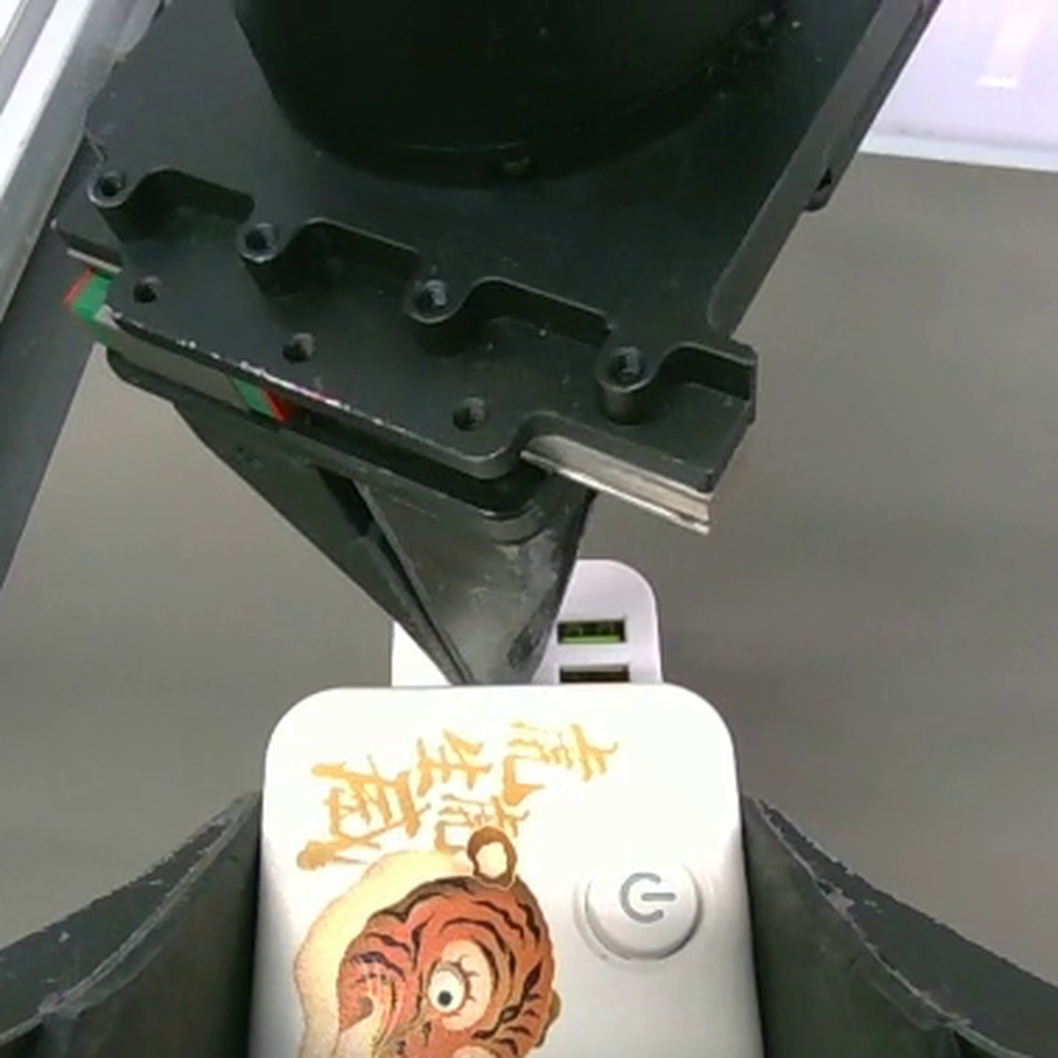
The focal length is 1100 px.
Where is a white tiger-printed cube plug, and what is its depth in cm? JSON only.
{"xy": [505, 995], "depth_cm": 11.9}
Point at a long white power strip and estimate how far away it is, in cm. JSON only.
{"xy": [605, 631], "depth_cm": 20.2}
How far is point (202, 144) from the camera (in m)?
0.11
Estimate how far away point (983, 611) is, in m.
0.24
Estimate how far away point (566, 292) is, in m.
0.10
